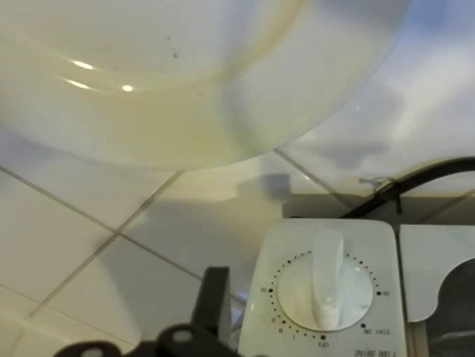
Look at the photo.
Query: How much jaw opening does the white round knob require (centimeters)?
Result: 3.4 cm
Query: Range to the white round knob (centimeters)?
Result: 19.1 cm
